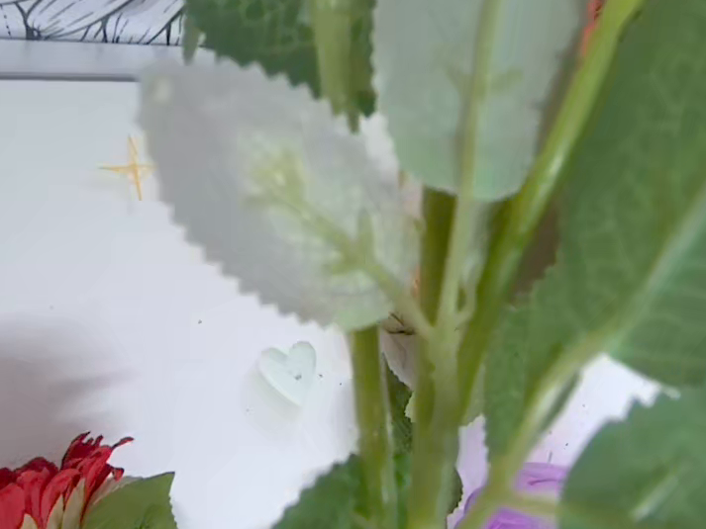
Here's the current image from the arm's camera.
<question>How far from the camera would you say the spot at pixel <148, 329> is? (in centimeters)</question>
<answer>35.7 cm.</answer>
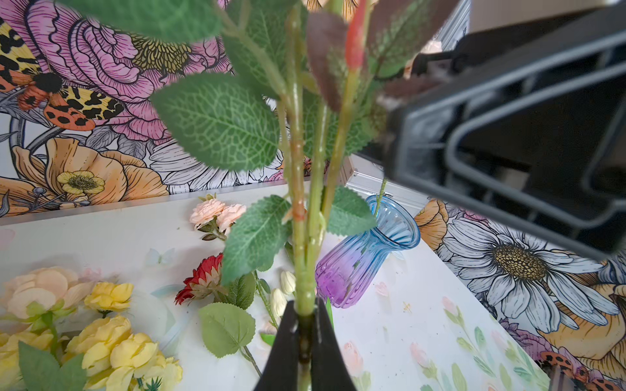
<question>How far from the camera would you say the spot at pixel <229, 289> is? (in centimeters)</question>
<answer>37.1 cm.</answer>
